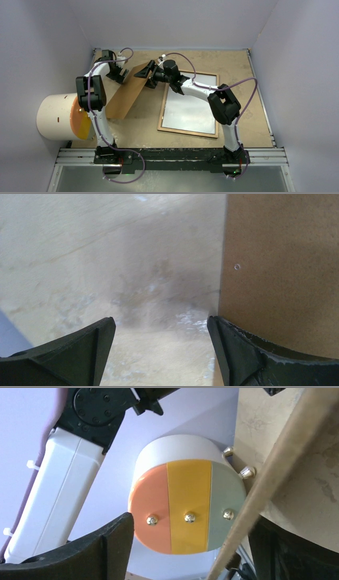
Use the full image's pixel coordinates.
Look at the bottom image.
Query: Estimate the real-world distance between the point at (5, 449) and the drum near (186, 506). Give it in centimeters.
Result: 39.5 cm
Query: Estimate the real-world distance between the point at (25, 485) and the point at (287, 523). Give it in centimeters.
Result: 55.4 cm
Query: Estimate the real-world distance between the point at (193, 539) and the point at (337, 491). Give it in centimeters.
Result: 29.8 cm
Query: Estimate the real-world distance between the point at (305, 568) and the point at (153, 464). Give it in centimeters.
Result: 37.4 cm
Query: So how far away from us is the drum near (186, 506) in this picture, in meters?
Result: 0.441 m
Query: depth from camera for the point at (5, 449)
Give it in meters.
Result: 0.509 m
